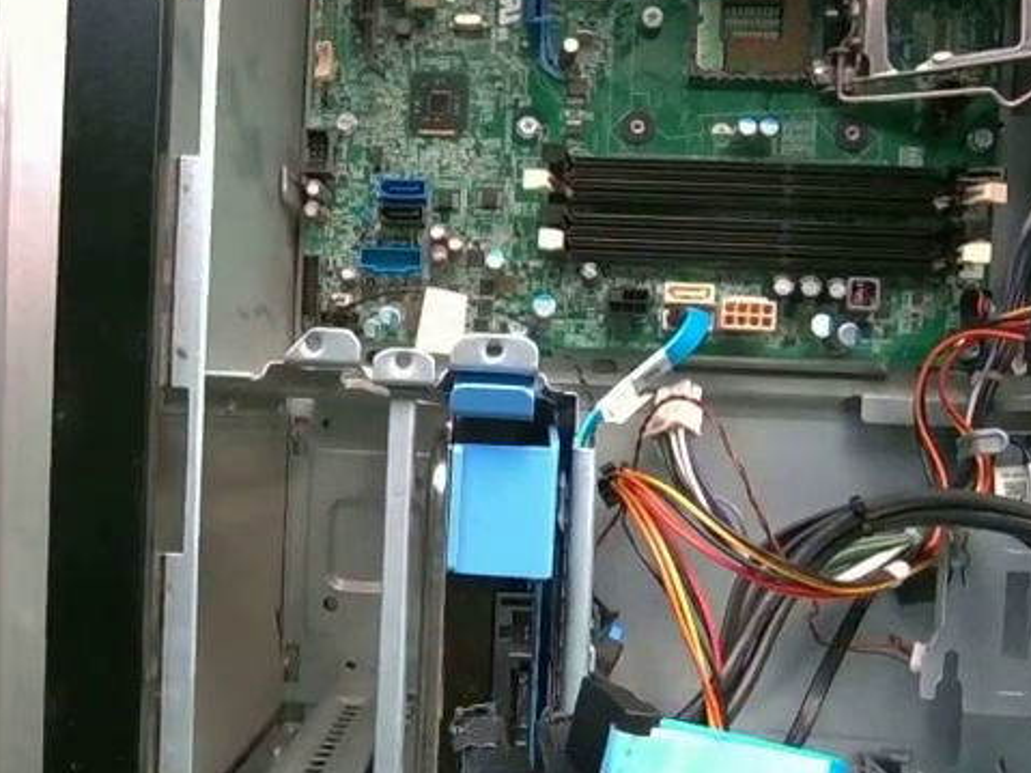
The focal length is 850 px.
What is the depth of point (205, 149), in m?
0.16
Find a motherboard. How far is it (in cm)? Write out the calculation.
Pixel: (577, 130)
Opposite edges: (306, 143), (997, 143)
Size in pixels = 997 - 306 = 691 px
Real size ≈ 24.2 cm
Distance = focal length × real size / size in pixels = 850 × 24.2 / 691 = 29.8 cm
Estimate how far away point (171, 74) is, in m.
0.16
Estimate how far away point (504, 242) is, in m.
0.31
